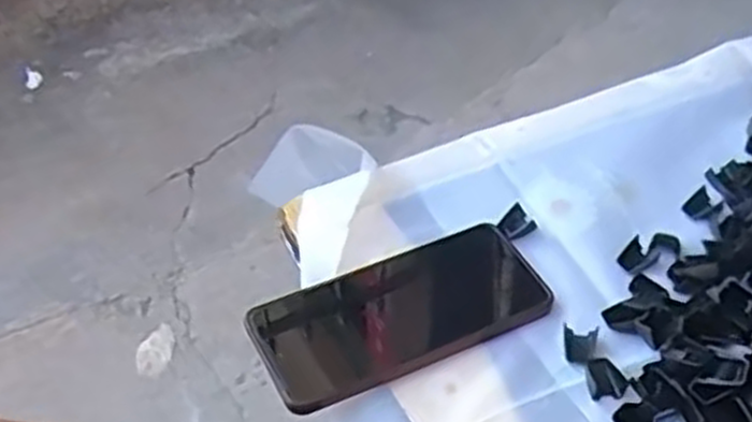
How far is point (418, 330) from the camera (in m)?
0.496
